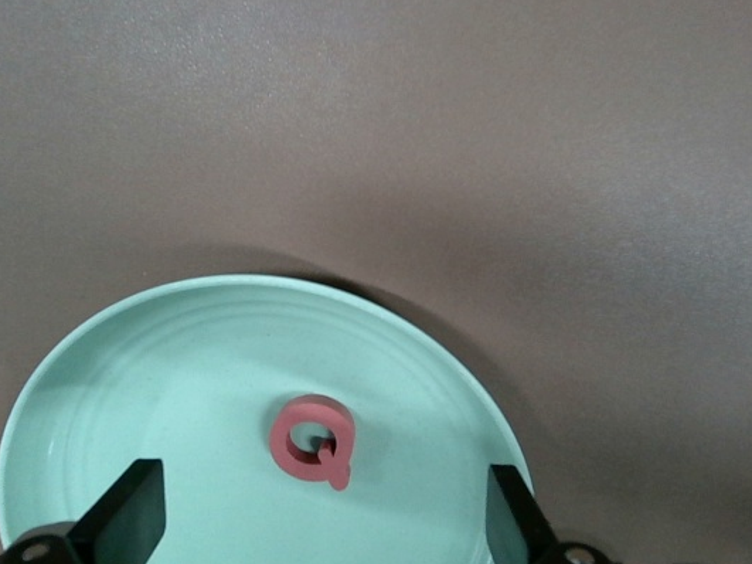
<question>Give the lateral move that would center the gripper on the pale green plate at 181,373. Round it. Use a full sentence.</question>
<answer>To line the gripper up with the pale green plate at 181,373, it needs to move 6 centimetres left.</answer>
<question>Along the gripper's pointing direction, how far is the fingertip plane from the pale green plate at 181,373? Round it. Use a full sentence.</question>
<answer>Depth-wise, along the approach, the pale green plate at 181,373 lies in front of the fingers by 5 centimetres.</answer>
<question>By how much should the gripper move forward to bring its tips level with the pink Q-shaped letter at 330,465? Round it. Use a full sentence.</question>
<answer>The forward distance from the fingertips along the tool axis to the pink Q-shaped letter at 330,465 is 4 centimetres.</answer>
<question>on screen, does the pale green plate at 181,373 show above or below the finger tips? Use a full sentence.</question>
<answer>In the picture, the pale green plate at 181,373 is above the finger tips.</answer>
